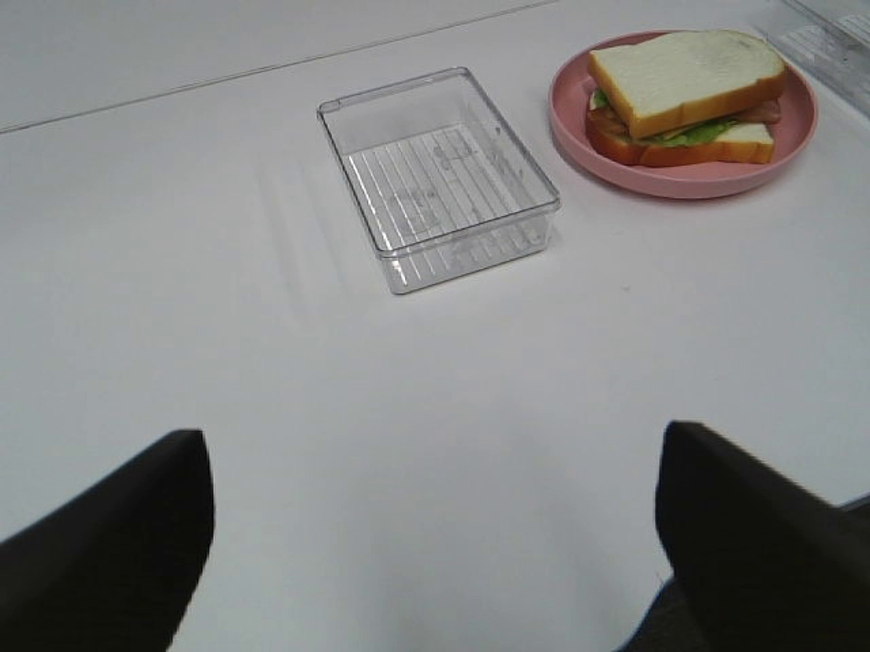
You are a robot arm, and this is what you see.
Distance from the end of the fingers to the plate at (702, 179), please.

437mm

